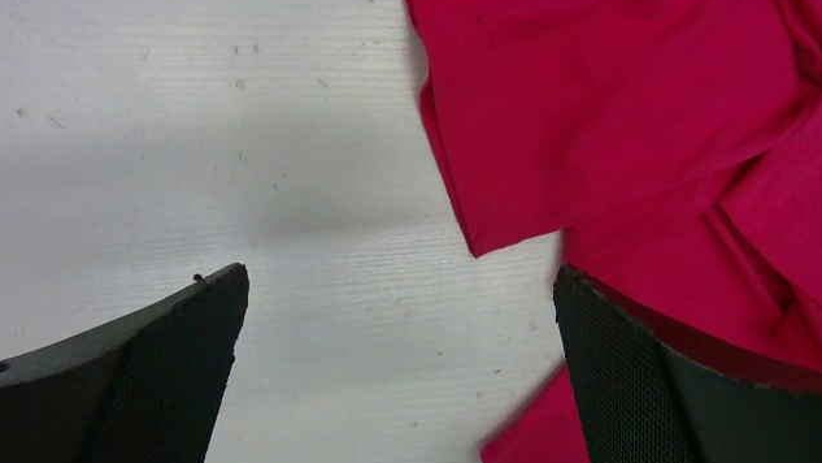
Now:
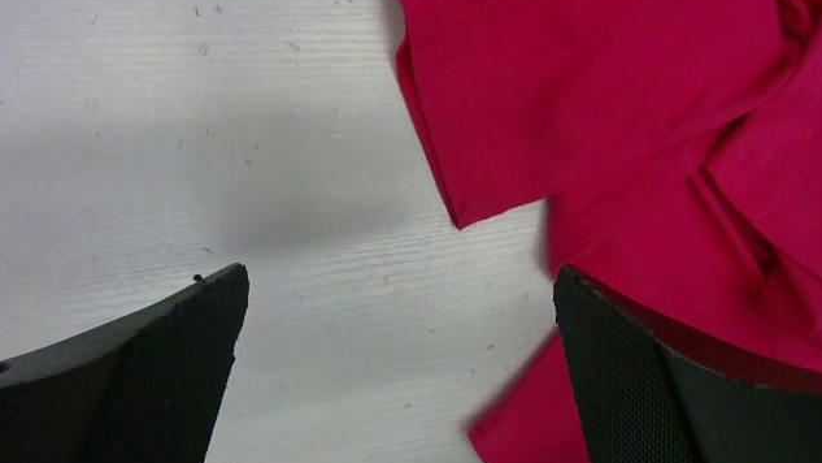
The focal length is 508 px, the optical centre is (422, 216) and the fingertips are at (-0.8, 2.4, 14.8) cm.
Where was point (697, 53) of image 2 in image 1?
[712, 95]
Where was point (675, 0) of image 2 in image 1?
[691, 45]
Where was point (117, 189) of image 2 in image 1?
[156, 207]
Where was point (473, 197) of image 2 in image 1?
[489, 227]
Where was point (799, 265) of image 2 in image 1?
[816, 304]
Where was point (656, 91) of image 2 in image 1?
[670, 131]
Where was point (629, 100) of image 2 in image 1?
[643, 139]
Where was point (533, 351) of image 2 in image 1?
[542, 379]
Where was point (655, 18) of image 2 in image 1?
[670, 62]
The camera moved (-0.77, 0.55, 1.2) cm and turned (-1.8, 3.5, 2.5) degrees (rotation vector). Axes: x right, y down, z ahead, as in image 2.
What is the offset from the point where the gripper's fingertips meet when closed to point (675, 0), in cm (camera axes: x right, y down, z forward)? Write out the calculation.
Match in image 1: (691, 45)
Lens distortion: small
With the camera's turn undone = (691, 45) rotated by (1.8, -3.5, -2.5) degrees = (647, 22)
Shift in x = 647 - 675 = -28 px
Pixels from centre = 647 - 422 = 225 px
Depth = (focal length · move right - pixels from centre · move ahead) / shift = (508 · (-0.77) - 225 · 1.2) / (-28) = (-391.16 - 270) / (-28) = -661.16 / (-28) = 23.6 cm
Right of the camera ≈ 11.9 cm
Down from the camera ≈ -10.1 cm
Offset = (right, down, depth) - fingertips = (11.9, -10.1, 23.6) - (-0.8, 2.4, 14.8) = (12.7, -12.5, 8.8) cm
Between the fingers? no
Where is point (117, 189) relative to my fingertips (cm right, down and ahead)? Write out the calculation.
Match in image 1: (156, 207)
Lens distortion: small, but the point shifts too little to triangulate reliably
Depth by eye ≈ 19.4 cm
Right of the camera ≈ -11.8 cm
Down from the camera ≈ -1.0 cm
Offset = (right, down, depth) - fingertips = (-11.8, -1.0, 19.4) - (-0.8, 2.4, 14.8) = (-11.0, -3.4, 4.6) cm
Between the fingers? no
